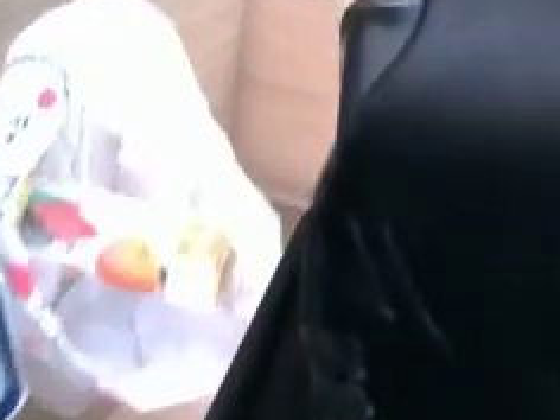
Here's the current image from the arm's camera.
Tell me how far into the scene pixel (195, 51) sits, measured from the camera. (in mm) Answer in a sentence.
Pixel (195, 51) appears at a camera distance of 850 millimetres.

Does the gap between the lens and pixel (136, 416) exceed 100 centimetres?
No.

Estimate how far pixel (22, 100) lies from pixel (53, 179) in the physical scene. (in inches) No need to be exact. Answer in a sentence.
The vector from pixel (53, 179) to pixel (22, 100) has a length of 3 inches.

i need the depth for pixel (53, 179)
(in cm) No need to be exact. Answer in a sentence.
The range from the camera to pixel (53, 179) is 55 centimetres.

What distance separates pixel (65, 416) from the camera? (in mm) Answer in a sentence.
The distance from the camera to pixel (65, 416) is 737 millimetres.

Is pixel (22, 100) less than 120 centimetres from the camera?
Yes.

